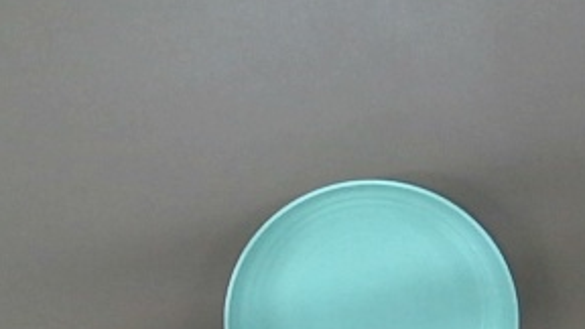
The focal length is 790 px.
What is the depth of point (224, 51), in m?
0.530
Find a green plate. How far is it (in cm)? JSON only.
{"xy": [372, 309], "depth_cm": 54.9}
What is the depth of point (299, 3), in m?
0.523
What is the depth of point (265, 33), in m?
0.527
